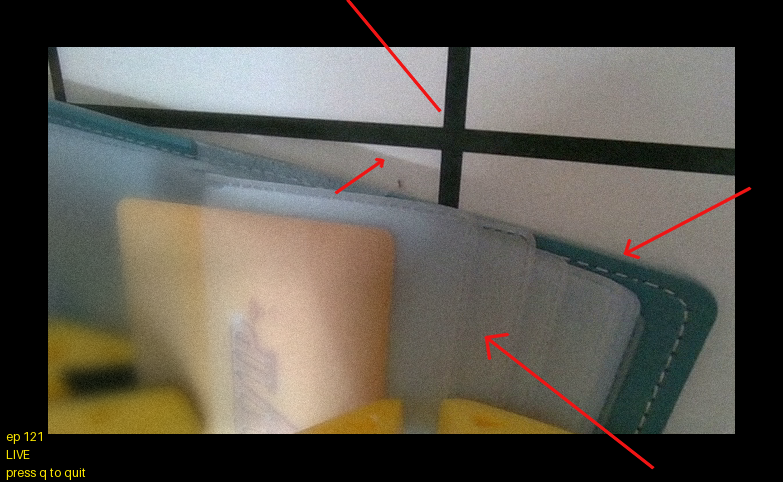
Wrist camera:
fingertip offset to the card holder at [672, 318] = 4.0 centimetres right, then 2.9 centimetres up, then 0.5 centimetres back
